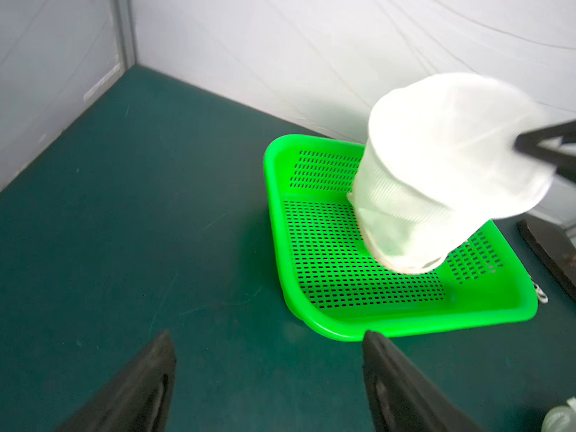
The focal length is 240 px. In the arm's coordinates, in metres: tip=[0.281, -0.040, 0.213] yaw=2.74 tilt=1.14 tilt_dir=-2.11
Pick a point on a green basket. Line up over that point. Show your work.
Green basket: at (344, 294)
Spot straight below the gripper: (213, 384)
Gap right in the picture ≈ 0.168 m
Gap up in the picture ≈ 0.102 m
Picture right, in the arm's axes = (cos(yaw), sin(yaw)) = (cos(2.74), sin(2.74)) = (-0.920, 0.391)
Picture up, in the arm's axes = (-sin(yaw), cos(yaw)) = (-0.391, -0.920)
Move = gap right · picture right + gap up · picture up = 0.168 · (-0.920, 0.391) + 0.102 · (-0.391, -0.920) = (-0.194, -0.028) m
Target = tip + move = (0.281, -0.040) + (-0.194, -0.028) = (0.087, -0.068) m
Distance to move = √((-0.194)² + (-0.028)²) = 0.196 m
Lined up before the move (within 0.02 m)? 0.196 ≥ 0.02, so no
